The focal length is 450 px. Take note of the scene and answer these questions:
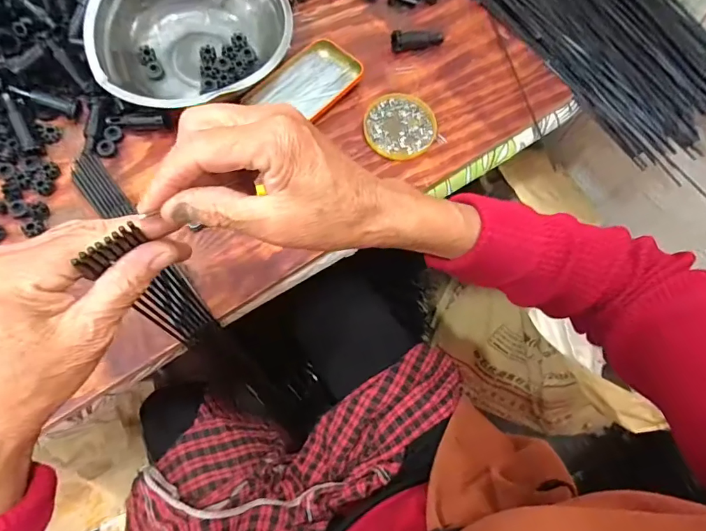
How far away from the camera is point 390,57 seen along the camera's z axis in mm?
575

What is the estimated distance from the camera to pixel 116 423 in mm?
706

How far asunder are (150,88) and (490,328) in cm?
84.3

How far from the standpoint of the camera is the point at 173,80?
0.527 meters

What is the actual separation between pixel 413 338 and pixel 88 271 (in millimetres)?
994

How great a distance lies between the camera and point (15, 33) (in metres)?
0.488

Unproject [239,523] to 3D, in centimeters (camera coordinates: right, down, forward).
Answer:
(-12.8, 29.2, 50.5)

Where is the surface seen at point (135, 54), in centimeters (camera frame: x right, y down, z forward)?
(-25.1, -24.3, 51.5)

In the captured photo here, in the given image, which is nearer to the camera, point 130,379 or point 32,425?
point 32,425

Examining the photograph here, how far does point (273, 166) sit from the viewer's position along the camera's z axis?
227 millimetres

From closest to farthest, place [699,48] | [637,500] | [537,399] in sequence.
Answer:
[637,500]
[699,48]
[537,399]

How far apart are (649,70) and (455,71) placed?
0.261 metres

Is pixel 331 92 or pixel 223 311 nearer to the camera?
pixel 223 311

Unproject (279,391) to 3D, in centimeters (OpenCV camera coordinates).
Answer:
(-18.7, 31.9, 113.0)

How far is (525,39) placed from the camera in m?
0.599

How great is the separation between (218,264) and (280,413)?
0.762 meters

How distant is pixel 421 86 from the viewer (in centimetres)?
55.5

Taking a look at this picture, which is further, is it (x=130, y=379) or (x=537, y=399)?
(x=537, y=399)

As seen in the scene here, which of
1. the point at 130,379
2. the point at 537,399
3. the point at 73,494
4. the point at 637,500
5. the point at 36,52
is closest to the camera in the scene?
the point at 637,500

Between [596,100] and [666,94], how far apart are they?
0.089m

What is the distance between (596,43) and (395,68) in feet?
0.905

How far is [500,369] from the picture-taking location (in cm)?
105.7

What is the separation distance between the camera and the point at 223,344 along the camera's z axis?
3.651ft
